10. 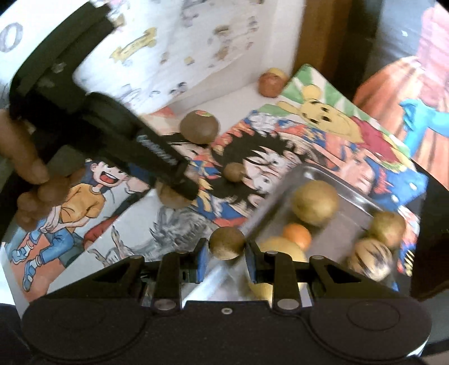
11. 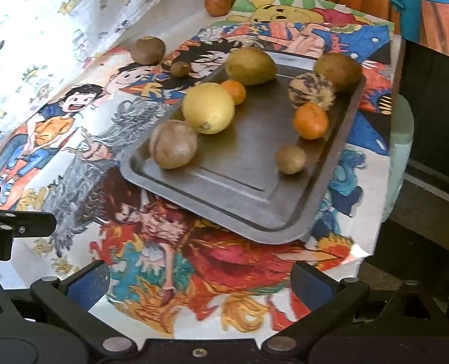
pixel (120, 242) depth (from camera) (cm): 23
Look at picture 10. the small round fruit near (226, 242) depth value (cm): 13
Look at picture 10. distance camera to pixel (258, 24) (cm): 33
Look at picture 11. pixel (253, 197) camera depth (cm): 25
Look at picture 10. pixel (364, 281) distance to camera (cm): 6
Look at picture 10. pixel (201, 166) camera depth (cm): 29
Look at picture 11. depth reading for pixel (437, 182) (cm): 88
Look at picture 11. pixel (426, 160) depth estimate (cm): 87
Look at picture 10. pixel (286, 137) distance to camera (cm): 36
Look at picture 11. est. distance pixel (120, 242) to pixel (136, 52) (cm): 35
